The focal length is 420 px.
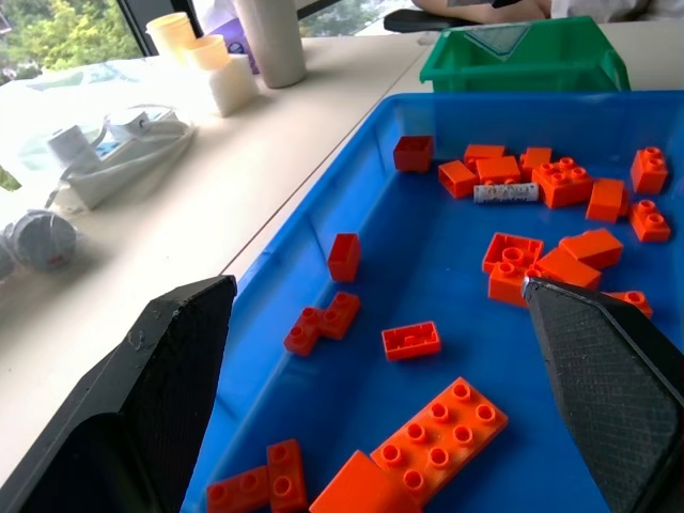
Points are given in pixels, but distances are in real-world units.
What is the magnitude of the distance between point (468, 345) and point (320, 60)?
0.573 metres

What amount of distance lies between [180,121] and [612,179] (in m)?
0.467

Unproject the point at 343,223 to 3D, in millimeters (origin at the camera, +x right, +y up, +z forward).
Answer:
(2, 26, 311)

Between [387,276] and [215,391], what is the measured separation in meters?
0.211

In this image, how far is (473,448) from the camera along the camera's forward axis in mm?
185

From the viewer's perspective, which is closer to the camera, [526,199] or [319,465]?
[319,465]

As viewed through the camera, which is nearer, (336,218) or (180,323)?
(180,323)

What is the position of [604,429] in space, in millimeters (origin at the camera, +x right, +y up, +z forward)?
(45, -29, 70)

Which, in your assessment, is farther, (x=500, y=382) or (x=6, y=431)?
(x=6, y=431)

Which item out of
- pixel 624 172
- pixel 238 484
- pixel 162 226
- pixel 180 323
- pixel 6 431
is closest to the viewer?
pixel 180 323

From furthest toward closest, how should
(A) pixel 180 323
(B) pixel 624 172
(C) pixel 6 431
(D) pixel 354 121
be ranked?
(D) pixel 354 121
(B) pixel 624 172
(C) pixel 6 431
(A) pixel 180 323

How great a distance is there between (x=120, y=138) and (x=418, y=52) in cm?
41.9

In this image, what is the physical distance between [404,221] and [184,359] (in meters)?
0.271

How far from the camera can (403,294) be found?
0.896ft

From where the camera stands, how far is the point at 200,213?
397 mm

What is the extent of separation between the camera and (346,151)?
31.1cm

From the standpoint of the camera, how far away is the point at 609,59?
376 mm

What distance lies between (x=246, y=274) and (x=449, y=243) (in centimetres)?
14.8

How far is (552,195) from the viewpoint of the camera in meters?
0.295

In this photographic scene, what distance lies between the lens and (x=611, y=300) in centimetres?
7.5

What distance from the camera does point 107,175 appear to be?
45.8cm

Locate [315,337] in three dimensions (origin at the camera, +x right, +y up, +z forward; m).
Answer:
(-0.015, -0.048, 0.257)

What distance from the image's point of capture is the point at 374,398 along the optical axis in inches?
8.79
